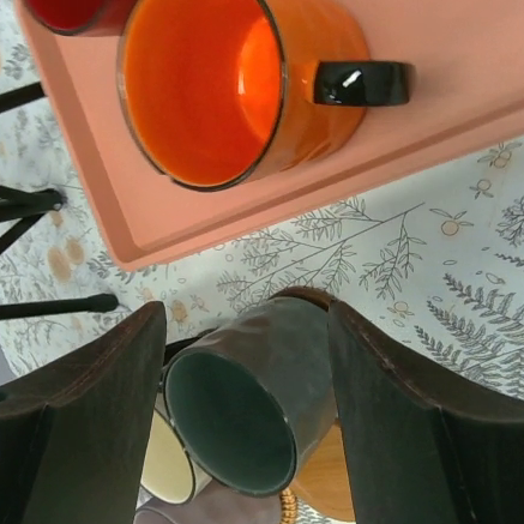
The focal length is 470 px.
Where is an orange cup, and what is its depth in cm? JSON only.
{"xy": [248, 78], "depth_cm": 25.6}
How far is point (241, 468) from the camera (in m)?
0.27
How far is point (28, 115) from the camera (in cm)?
44.7
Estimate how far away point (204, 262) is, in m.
0.36
